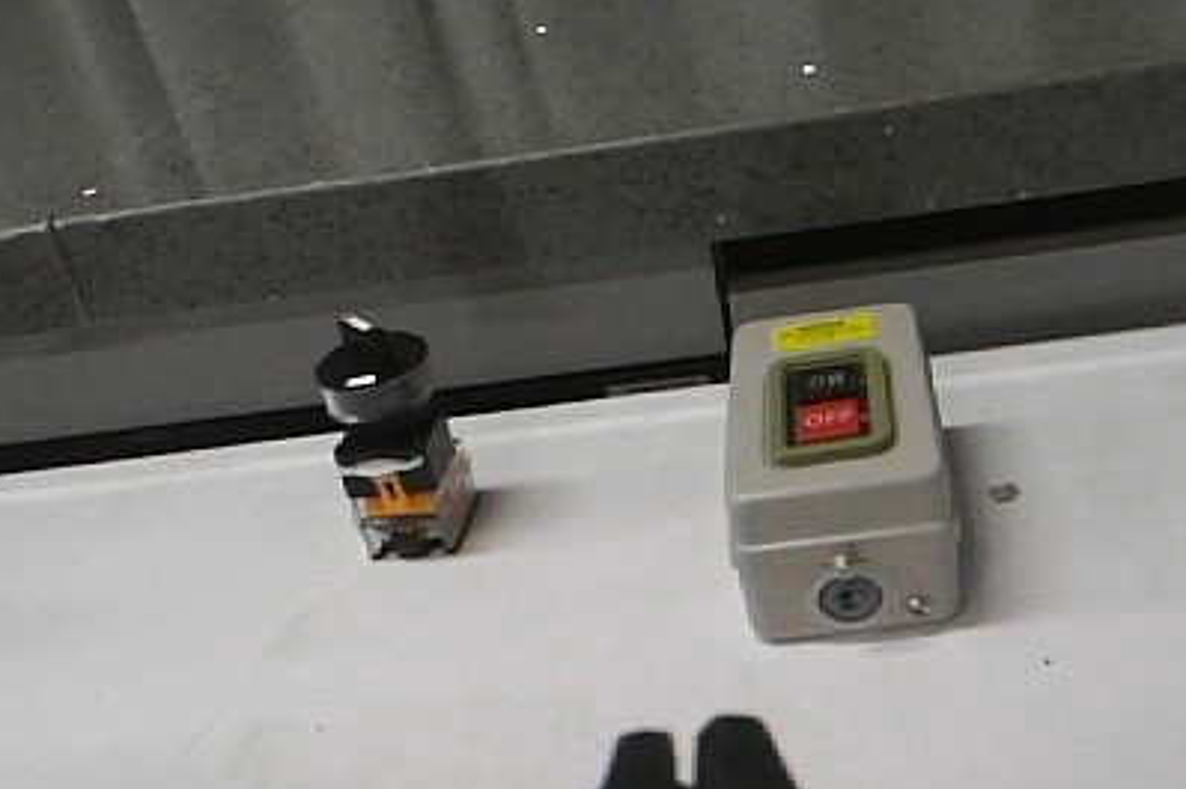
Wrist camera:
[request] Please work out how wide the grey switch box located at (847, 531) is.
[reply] The real width of the grey switch box located at (847, 531) is roughly 5.6 centimeters.
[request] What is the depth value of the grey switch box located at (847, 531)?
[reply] The grey switch box located at (847, 531) has a depth from the camera of 37.1 centimeters.
